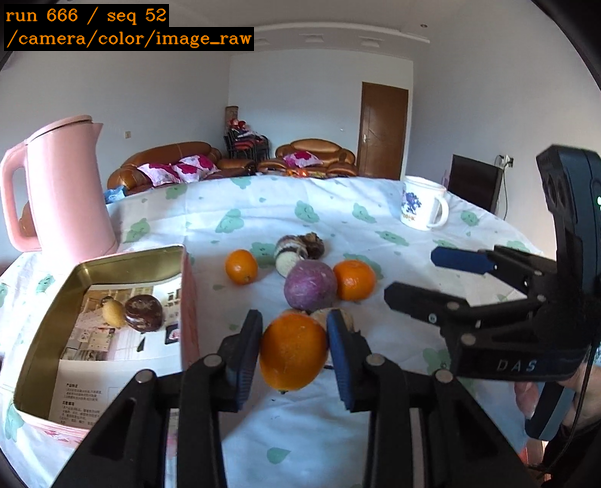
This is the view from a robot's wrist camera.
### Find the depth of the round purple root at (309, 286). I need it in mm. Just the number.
190

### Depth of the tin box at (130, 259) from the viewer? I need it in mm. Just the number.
208

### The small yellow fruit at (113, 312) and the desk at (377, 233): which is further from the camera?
desk

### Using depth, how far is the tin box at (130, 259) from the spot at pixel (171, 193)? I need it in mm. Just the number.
228

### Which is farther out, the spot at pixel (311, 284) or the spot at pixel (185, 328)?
spot at pixel (311, 284)

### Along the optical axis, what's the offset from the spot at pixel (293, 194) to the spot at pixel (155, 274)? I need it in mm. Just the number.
-233

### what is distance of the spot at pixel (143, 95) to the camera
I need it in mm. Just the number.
2030

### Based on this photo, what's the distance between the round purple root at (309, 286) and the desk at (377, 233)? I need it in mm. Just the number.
246

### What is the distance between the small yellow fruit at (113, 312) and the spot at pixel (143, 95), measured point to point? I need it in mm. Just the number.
3279

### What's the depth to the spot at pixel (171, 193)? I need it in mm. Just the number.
395

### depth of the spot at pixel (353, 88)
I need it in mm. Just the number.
3535

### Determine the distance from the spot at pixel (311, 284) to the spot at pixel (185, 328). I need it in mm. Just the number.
105

